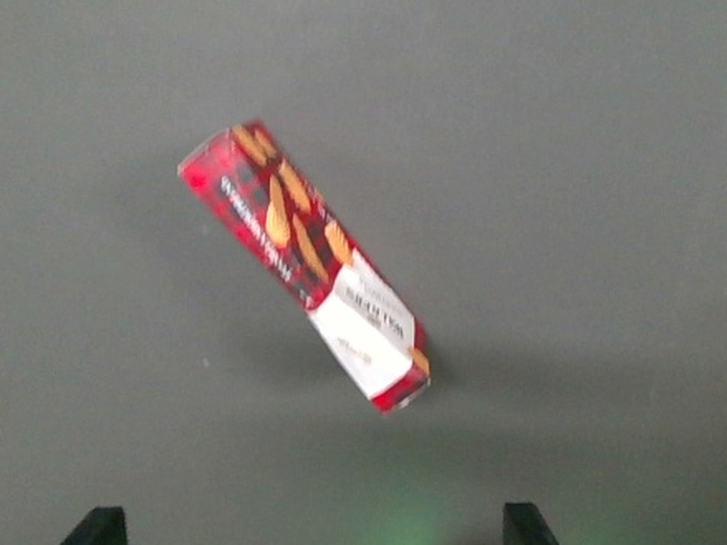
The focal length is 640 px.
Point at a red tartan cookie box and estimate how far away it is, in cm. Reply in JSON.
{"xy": [240, 173], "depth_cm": 39.2}
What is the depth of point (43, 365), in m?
0.549
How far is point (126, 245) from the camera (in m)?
0.515
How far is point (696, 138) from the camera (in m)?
0.475
